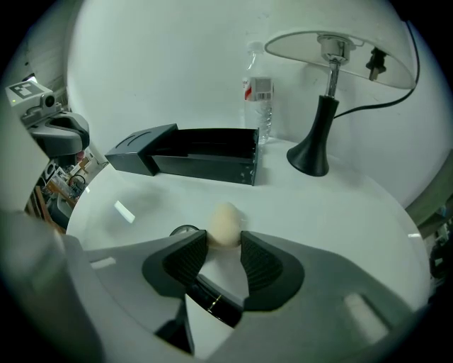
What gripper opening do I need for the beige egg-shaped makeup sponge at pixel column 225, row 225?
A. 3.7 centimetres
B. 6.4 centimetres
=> A.
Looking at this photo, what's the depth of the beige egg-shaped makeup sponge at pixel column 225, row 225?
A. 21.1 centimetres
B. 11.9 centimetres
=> B.
